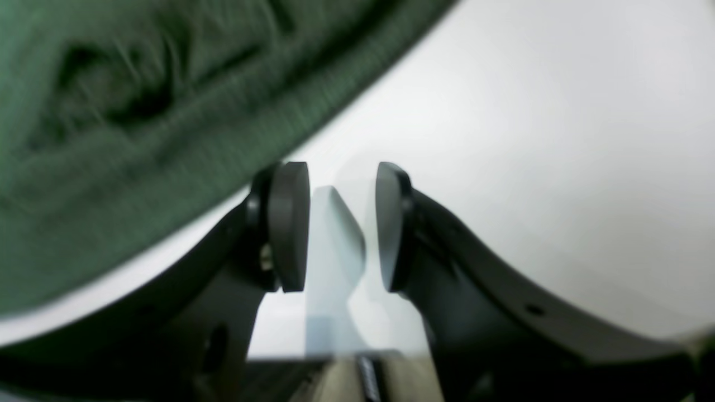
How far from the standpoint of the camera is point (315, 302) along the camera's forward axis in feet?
0.39

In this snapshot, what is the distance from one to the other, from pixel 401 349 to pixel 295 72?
0.379ft

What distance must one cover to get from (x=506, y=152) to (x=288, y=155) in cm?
8.2

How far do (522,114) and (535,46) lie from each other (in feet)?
0.08

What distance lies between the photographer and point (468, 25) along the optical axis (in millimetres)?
107

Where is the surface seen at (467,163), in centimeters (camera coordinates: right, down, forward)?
(3.8, -1.3, 10.5)

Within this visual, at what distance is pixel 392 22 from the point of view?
0.12m

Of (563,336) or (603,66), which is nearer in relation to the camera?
(563,336)

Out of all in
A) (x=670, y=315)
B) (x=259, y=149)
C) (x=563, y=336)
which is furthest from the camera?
(x=259, y=149)

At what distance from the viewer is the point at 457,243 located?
0.237 ft

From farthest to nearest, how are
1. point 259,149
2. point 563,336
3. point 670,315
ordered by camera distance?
point 259,149 > point 670,315 > point 563,336

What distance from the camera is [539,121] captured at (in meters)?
0.10

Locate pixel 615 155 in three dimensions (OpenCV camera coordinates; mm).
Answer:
(79, -14, 92)

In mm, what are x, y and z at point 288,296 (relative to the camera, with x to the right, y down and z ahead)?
(-27, 38, 123)

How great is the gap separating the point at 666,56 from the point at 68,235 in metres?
0.26

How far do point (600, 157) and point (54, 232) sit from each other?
246mm

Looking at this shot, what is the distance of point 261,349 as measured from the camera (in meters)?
0.13

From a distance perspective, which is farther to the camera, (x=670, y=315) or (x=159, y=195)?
(x=159, y=195)

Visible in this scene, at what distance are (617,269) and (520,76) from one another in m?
0.07

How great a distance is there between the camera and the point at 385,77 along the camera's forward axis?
11.5 centimetres

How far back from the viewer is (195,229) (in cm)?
14.5

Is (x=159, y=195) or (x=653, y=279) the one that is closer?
(x=653, y=279)

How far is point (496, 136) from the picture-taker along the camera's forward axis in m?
0.10
